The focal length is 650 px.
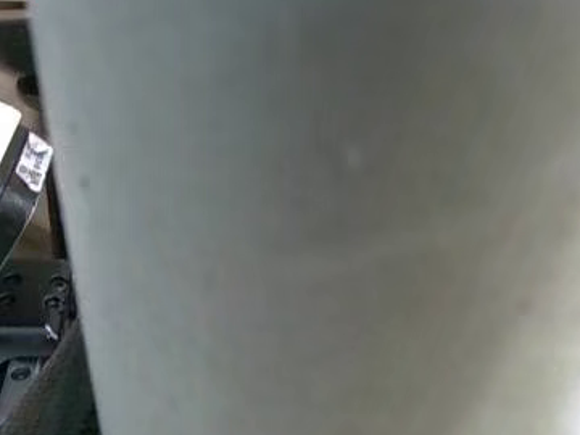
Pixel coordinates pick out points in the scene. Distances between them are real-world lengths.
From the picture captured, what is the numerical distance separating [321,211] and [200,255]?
0.01m

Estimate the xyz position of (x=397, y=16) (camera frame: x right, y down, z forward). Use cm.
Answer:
(0.8, -1.4, 4.6)

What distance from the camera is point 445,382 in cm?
5.8

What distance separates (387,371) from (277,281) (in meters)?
0.01

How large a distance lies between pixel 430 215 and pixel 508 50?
1.3 cm

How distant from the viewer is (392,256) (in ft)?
0.17

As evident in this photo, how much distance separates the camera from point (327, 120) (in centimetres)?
4.9

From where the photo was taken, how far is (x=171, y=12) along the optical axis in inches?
1.85

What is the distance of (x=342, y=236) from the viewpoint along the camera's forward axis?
0.05 metres

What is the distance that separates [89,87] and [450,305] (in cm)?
3.4

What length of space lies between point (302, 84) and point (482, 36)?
0.01 meters

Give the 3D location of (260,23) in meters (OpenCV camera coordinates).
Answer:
(-0.002, -0.014, 0.046)

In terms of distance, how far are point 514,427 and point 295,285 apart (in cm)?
2.5

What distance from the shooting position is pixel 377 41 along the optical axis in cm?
4.7

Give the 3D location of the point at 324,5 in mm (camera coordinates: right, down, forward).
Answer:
(2, -15, 46)

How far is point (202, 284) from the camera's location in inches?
2.18

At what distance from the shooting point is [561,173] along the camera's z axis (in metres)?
0.05

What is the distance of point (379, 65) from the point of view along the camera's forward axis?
0.05 meters
